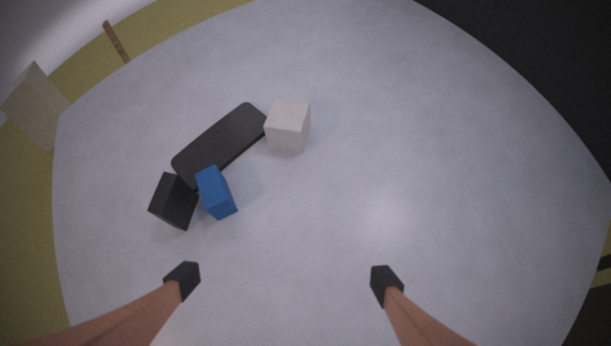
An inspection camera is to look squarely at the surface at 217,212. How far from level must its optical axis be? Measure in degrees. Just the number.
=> 0
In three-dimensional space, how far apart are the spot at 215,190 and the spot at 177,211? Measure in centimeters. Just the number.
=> 6
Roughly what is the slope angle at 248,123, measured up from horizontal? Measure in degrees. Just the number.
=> 0
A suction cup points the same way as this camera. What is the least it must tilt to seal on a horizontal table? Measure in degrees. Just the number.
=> 28
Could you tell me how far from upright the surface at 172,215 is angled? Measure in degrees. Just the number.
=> 0
